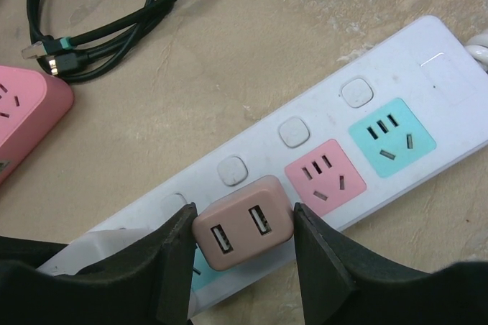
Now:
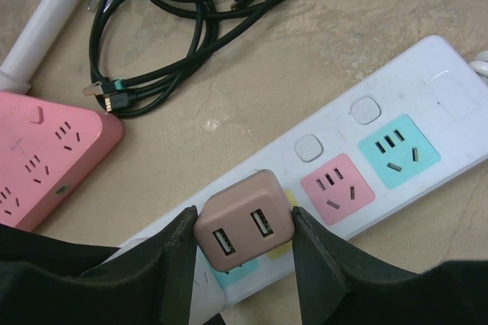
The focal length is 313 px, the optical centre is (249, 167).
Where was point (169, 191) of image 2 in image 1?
[131, 159]
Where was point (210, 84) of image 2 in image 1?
[172, 39]
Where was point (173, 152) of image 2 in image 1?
[133, 116]
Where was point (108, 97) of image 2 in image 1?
[52, 59]
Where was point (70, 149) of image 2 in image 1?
[8, 116]
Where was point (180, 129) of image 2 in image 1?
[139, 90]
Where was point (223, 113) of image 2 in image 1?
[187, 69]
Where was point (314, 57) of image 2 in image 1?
[283, 5]
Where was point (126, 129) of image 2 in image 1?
[76, 96]
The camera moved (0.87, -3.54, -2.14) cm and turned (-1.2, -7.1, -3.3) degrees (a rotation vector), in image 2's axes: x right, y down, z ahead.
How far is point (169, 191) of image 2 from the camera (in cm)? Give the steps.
In image 1: (131, 159)
Lens distortion: small
Corrected for the turn = (131, 159) rotated by (1.2, 7.1, 3.3) degrees = (174, 147)
Disparity in y = 147 − 191 = -44 px
Pixels from centre = 147 − 167 = -20 px
Depth = (focal length × move down − pixels from centre × move ahead) / disparity = (313 × (-3.54) − (-20) × (-2.14)) / (-44) = (-1108.02 − 42.8) / (-44) = -1150.82 / (-44) = 26.2 cm
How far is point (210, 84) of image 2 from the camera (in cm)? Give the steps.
In image 1: (172, 39)
Lens distortion: small
Corrected for the turn = (172, 39) rotated by (1.2, 7.1, 3.3) degrees = (219, 31)
Disparity in y = 31 − 84 = -53 px
Pixels from centre = 31 − 167 = -136 px
Depth = (focal length × move down − pixels from centre × move ahead) / disparity = (313 × (-3.54) − (-136) × (-2.14)) / (-53) = (-1108.02 − 291.04) / (-53) = -1399.06 / (-53) = 26.4 cm
